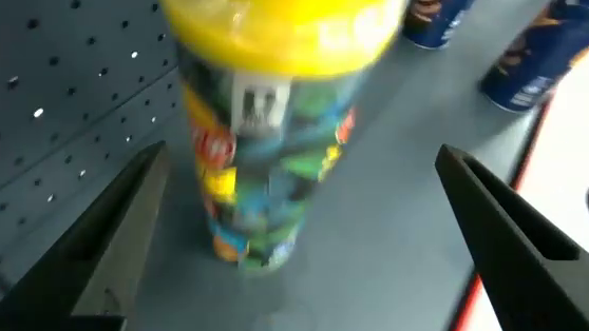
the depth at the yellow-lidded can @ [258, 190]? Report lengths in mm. It's about 150 millimetres away.
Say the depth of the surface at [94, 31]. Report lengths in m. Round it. The depth is 0.21 metres.
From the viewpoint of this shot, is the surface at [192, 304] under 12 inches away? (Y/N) Y
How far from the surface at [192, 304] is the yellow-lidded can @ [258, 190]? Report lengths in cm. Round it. Around 14 centimetres, point to point.
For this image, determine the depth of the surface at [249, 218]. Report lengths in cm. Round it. I'd estimate 17 centimetres.
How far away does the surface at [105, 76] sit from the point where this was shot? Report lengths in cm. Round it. Somewhere near 24 centimetres.
